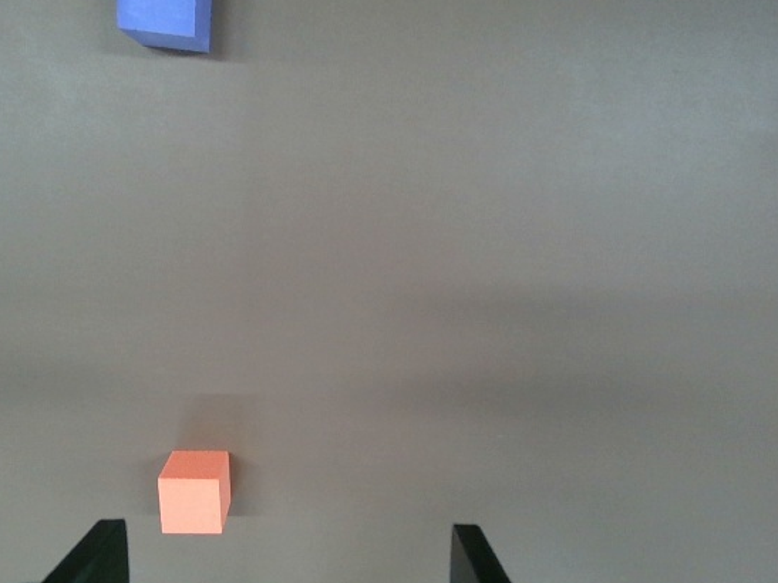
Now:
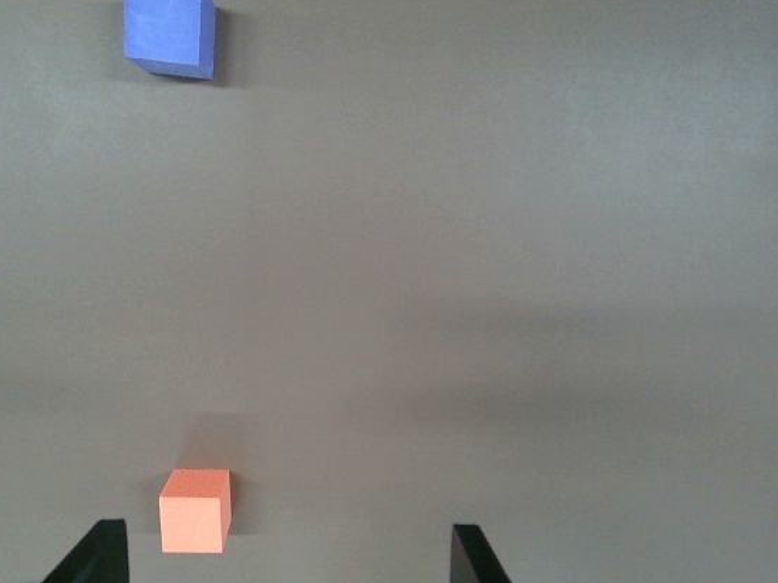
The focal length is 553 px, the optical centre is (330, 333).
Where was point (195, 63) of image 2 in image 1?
[191, 35]
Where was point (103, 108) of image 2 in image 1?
[97, 83]
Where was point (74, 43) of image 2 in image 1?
[66, 14]
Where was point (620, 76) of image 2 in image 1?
[628, 49]
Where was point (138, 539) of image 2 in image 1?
[137, 521]
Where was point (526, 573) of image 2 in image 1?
[527, 561]
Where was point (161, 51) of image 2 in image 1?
[156, 22]
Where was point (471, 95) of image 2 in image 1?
[474, 69]
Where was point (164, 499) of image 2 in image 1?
[163, 481]
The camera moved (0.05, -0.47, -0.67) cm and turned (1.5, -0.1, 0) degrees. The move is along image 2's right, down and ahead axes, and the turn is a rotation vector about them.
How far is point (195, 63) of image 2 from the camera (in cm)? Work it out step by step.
Same point in image 1: (191, 35)
Lens distortion: small
With the camera's turn undone = (191, 35) rotated by (-1.5, 0.1, 0) degrees = (194, 54)
Disparity in y = 54 - 63 = -9 px, too small to triangulate
Depth by eye ≈ 43.7 cm
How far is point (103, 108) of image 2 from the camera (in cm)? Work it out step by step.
Same point in image 1: (97, 83)
Lens distortion: small
With the camera's turn undone = (97, 83) rotated by (-1.5, 0.1, 0) degrees = (101, 100)
Disparity in y = 100 - 108 = -8 px, too small to triangulate
Depth by eye ≈ 49.7 cm
